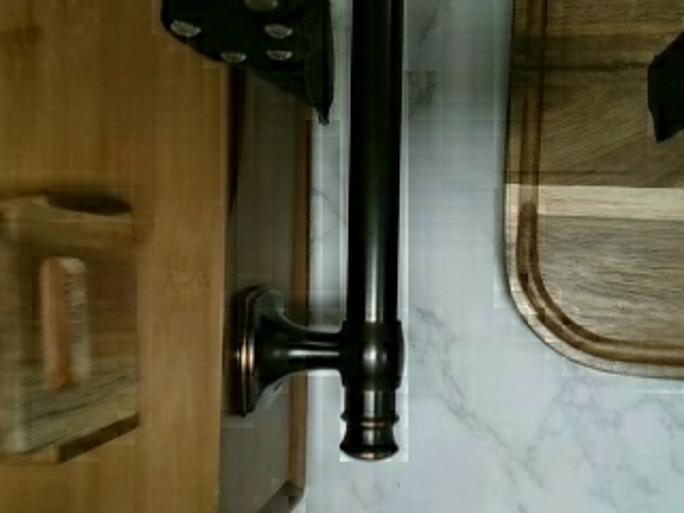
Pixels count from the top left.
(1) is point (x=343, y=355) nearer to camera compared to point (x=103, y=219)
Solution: no
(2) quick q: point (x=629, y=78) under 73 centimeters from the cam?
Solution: yes
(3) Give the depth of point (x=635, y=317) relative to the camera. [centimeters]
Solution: 31.5 centimeters
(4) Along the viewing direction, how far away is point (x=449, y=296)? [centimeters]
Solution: 34.8 centimeters
